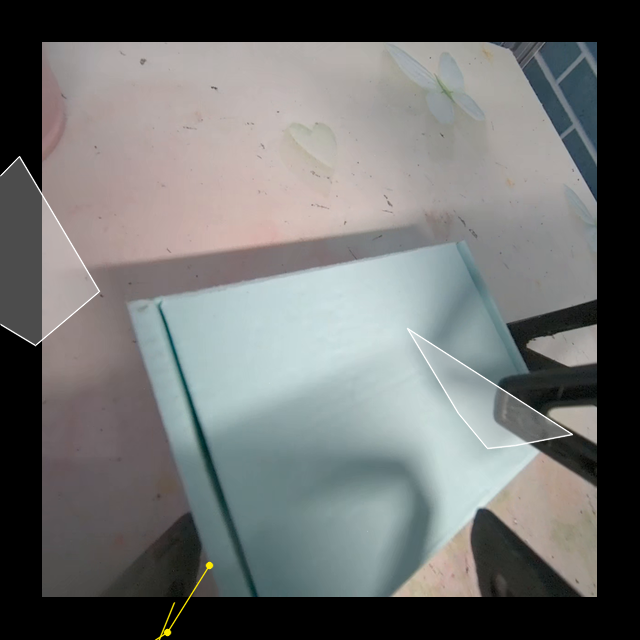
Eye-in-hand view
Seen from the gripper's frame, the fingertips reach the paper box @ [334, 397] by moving 1 millimeter to the right, 26 millimeters up and 25 millimeters forward.
